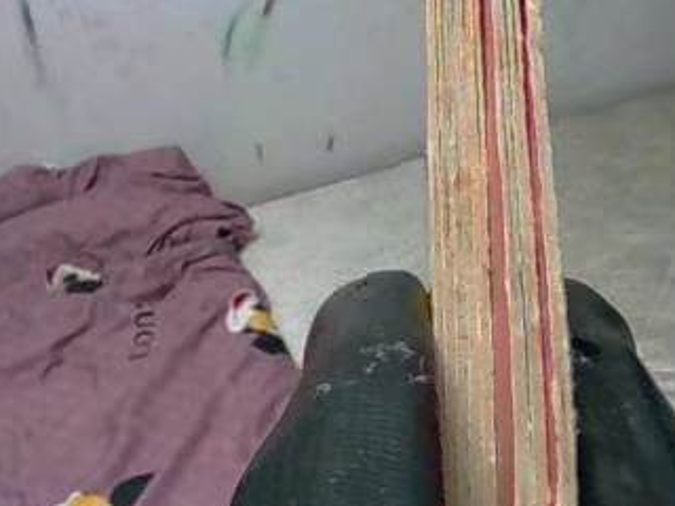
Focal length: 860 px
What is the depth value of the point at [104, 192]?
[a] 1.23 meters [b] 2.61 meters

[a]

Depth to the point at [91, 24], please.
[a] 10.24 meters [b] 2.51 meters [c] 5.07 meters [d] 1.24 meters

[d]

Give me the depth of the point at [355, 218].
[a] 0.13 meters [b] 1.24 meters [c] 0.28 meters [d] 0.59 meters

[b]

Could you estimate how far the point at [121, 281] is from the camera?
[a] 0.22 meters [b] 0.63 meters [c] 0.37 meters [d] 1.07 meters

[d]

